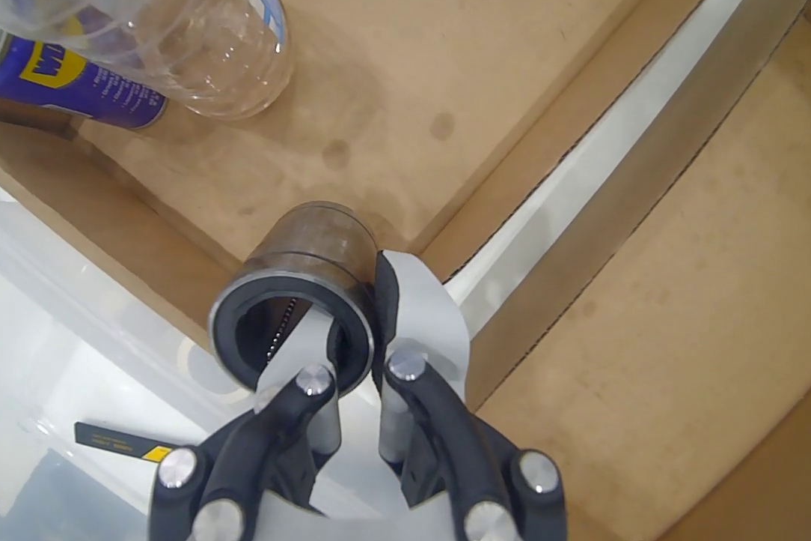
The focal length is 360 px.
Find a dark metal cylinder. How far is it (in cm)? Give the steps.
Location: (317, 256)
Edge pixels: (223, 292), (372, 299)
Span in the image = √((372 - 223)² + (299 - 292)²) = 149 px
True span ≈ 4.5 cm
Depth = focal length × true span / span in the image = 360 × 4.5 / 149 = 10.9 cm
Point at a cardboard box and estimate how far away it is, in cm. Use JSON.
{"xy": [456, 64], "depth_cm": 17.6}
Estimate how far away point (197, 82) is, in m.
0.13
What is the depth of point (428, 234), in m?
0.20
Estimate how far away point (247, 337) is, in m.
0.12
